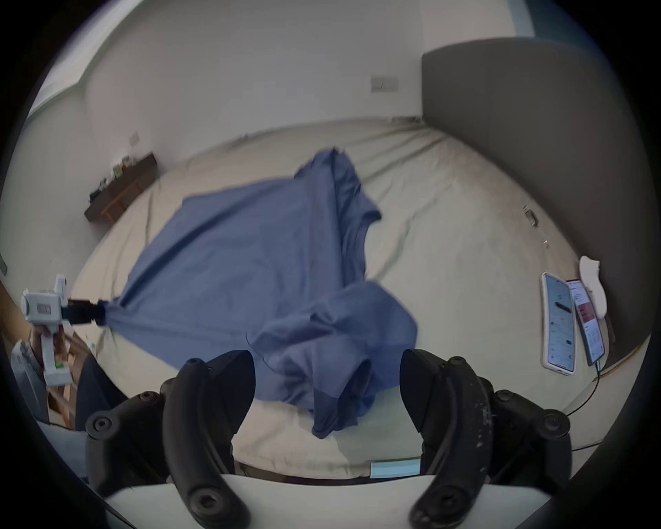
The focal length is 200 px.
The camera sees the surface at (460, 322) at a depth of 18.9 cm.
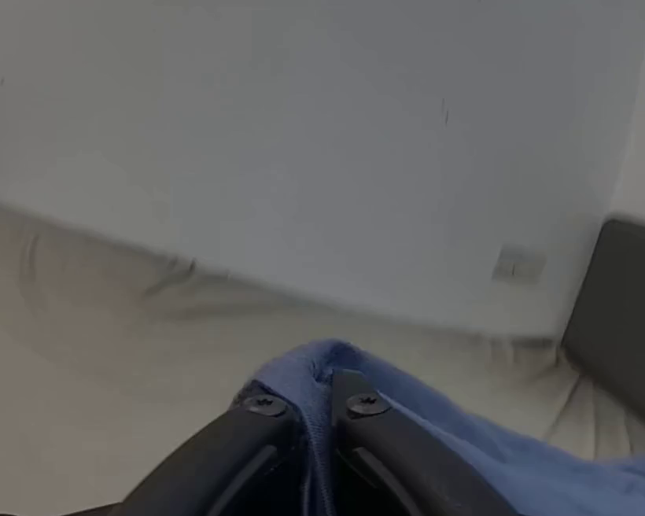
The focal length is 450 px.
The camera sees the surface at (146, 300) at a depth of 100.3 cm.
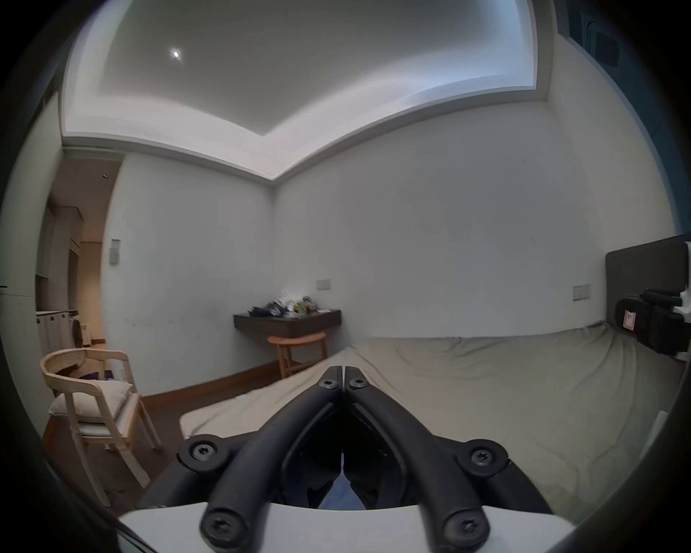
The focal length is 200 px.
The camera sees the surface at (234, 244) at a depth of 197.5 cm.
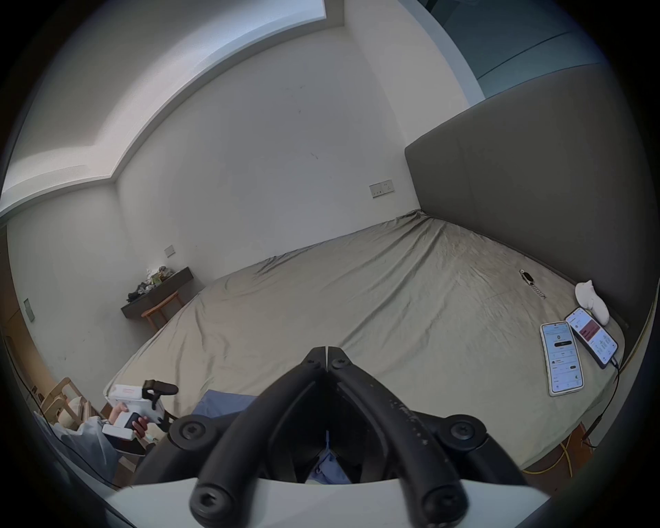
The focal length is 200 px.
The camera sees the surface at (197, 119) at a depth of 117.2 cm.
